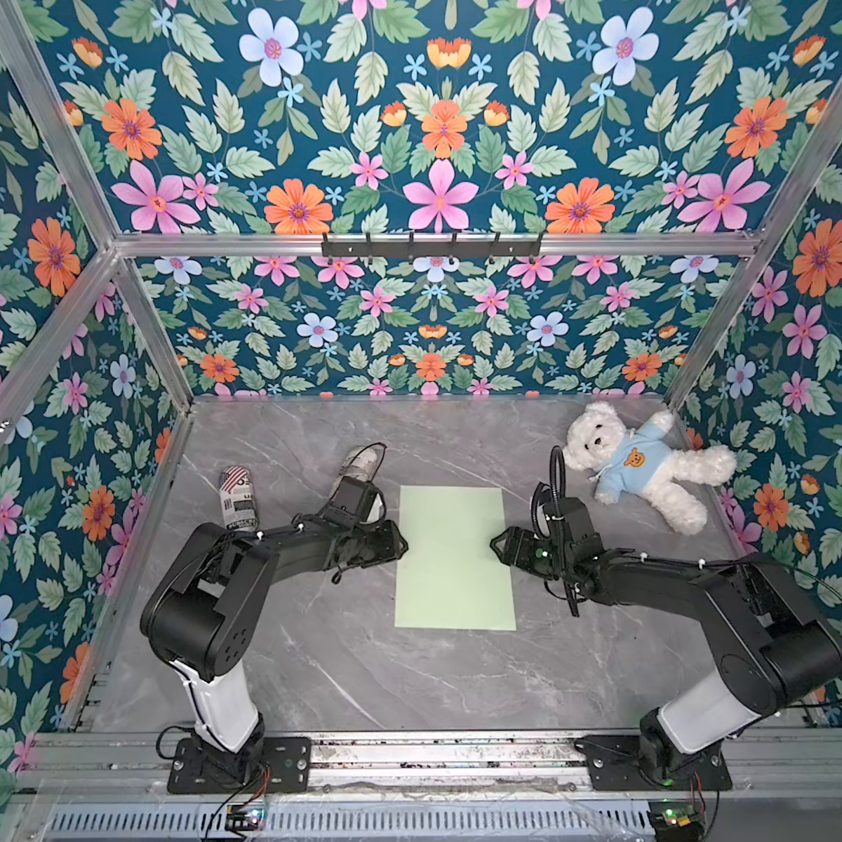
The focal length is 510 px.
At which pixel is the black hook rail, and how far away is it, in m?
(368, 249), 0.936 m
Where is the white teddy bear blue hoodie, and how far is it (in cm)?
(621, 457), 102.5 cm
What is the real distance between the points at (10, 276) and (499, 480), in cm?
89.6
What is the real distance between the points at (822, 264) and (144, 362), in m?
1.281
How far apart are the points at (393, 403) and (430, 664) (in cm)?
60.4
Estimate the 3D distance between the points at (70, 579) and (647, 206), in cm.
119.3
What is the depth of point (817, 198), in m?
0.844
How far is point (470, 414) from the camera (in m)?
1.207
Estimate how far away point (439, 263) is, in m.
0.995
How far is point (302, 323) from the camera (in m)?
1.104
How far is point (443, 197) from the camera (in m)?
0.893
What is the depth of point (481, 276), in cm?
102.7
